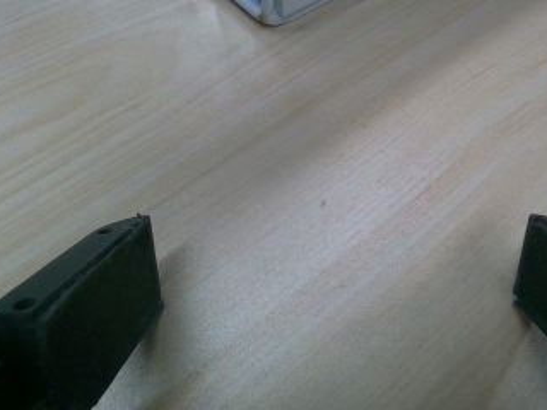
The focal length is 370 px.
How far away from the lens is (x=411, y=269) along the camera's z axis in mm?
123

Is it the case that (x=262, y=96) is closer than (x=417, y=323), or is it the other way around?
(x=417, y=323)

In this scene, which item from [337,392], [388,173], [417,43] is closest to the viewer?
[337,392]

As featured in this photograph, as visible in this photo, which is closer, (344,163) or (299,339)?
(299,339)

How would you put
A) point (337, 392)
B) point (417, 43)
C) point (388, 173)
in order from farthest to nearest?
1. point (417, 43)
2. point (388, 173)
3. point (337, 392)

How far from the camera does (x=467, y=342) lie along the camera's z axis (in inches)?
4.42

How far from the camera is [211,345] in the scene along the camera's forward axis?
11.6 centimetres

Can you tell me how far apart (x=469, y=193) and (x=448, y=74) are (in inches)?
2.36

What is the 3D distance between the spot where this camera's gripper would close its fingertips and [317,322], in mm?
30

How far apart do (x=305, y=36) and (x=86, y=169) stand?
0.11 m

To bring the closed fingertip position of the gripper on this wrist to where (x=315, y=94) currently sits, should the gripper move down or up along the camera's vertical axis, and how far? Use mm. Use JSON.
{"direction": "up", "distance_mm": 54}

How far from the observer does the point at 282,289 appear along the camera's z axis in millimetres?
122

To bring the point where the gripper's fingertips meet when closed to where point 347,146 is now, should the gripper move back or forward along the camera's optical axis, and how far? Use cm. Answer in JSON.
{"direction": "forward", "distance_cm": 3.2}

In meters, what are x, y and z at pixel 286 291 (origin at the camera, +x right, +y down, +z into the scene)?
(0.004, 0.028, 0.122)

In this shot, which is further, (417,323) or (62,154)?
(62,154)

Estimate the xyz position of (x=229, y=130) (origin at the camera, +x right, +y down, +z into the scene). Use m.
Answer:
(-0.017, -0.030, 0.150)

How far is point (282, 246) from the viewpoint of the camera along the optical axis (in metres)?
0.13

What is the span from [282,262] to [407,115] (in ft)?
0.27

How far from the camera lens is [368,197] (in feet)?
0.44

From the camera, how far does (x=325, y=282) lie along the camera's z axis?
12.2 cm

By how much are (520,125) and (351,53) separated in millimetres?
79

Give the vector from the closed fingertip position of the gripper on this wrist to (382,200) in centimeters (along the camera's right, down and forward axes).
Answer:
(2.2, -0.9, 2.2)

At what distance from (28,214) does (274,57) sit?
116 millimetres

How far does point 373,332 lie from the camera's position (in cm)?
11.5

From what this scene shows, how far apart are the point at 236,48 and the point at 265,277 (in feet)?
0.35

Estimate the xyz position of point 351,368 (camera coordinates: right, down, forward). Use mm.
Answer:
(24, 50, 111)

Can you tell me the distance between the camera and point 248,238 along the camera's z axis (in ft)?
0.43
